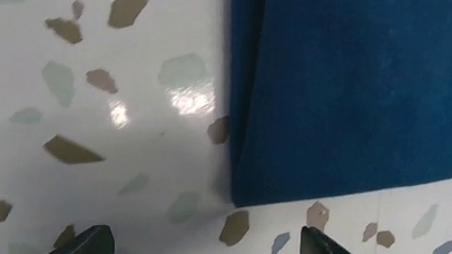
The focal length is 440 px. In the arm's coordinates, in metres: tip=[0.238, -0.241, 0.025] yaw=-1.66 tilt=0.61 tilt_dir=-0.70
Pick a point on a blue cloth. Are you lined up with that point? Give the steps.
Blue cloth: at (405, 20)
Spot straight below the gripper: (190, 214)
Error right in the picture ≈ 0.083 m
Error up in the picture ≈ 0.069 m
Picture right, in the arm's axes = (cos(yaw), sin(yaw)) = (cos(-1.66), sin(-1.66)) = (-0.089, -0.996)
Picture up, in the arm's axes = (-sin(yaw), cos(yaw)) = (0.996, -0.089)
Move = error right × picture right + error up × picture up = 0.083 × (-0.089, -0.996) + 0.069 × (0.996, -0.089) = (0.061, -0.089) m
Goal = tip + move = (0.238, -0.241) + (0.061, -0.089) = (0.299, -0.330) m
Length of the move = √(0.061² + (-0.089)²) = 0.108 m
Lined up (within 0.02 m)? 0.108 ≥ 0.02, so no
